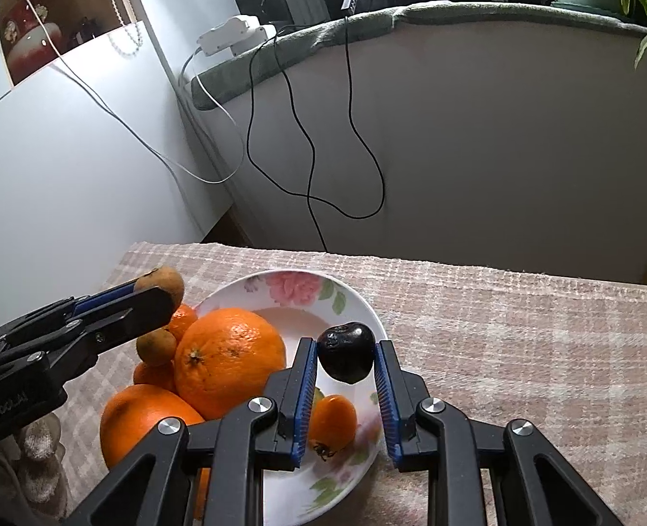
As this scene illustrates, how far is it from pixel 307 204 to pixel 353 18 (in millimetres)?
377

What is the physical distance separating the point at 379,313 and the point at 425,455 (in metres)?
0.146

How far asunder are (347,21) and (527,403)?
0.467m

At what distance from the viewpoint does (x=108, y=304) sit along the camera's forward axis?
104 millimetres

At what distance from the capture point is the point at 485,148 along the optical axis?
0.376 meters

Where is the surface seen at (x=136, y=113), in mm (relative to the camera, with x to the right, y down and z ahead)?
(-367, -292, 445)

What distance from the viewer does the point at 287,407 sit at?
7.8 cm

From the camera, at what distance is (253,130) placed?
511 mm

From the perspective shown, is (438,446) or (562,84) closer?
(438,446)

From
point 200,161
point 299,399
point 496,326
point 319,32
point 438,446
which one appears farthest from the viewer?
point 200,161

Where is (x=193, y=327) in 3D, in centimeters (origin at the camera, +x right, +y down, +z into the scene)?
(-7.9, 3.8, 16.4)

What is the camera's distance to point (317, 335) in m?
0.193

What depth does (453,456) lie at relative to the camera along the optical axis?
0.054 metres

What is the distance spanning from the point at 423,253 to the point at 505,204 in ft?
0.674

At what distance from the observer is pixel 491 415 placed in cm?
13.1

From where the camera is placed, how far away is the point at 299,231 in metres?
0.684

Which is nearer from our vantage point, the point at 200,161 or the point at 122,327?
the point at 122,327
